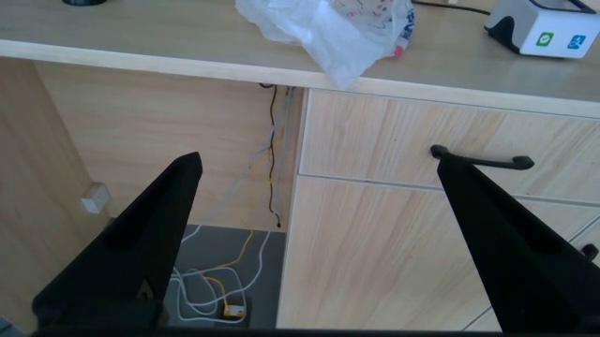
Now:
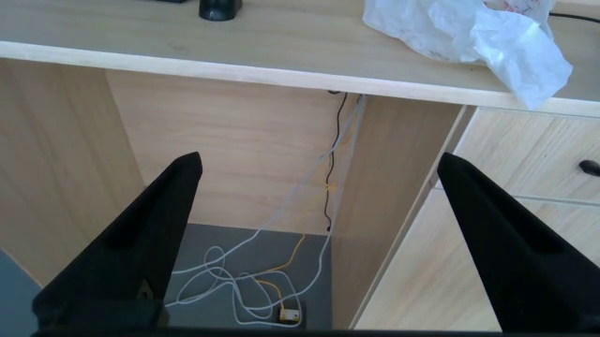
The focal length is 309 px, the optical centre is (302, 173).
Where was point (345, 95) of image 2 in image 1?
[275, 88]
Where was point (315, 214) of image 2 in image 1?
[261, 210]
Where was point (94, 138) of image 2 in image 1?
[23, 131]
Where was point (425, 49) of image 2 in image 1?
[264, 31]
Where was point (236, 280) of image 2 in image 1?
[183, 276]
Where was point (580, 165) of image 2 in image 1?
[431, 149]
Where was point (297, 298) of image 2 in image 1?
[243, 294]
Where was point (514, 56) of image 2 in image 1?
[317, 35]
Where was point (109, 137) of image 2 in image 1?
[44, 131]
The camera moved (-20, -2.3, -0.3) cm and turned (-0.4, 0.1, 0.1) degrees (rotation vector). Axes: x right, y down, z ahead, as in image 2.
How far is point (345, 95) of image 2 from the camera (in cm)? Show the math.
Match in image 1: (275, 88)
Lens distortion: small
Corrected for the turn = (275, 88) rotated by (0.4, -0.1, -0.1) degrees = (274, 86)
Parallax in x = 274 - 345 = -71 px
Pixels from centre = 274 - 302 = -28 px
Depth = (focal length * move right - pixels from centre * move ahead) / parallax = (309 * (-20) - (-28) * (-0.3)) / (-71) = (-6180 - 8.4) / (-71) = -6188.4 / (-71) = 87.2 cm
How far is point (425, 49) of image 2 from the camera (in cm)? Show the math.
Match in image 1: (264, 31)
Lens distortion: small
Corrected for the turn = (264, 31) rotated by (0.4, -0.1, -0.1) degrees = (263, 28)
Parallax in x = 263 - 425 = -162 px
Pixels from centre = 263 - 302 = -39 px
Depth = (focal length * move right - pixels from centre * move ahead) / parallax = (309 * (-20) - (-39) * (-0.3)) / (-162) = (-6180 - 11.7) / (-162) = -6191.7 / (-162) = 38.2 cm
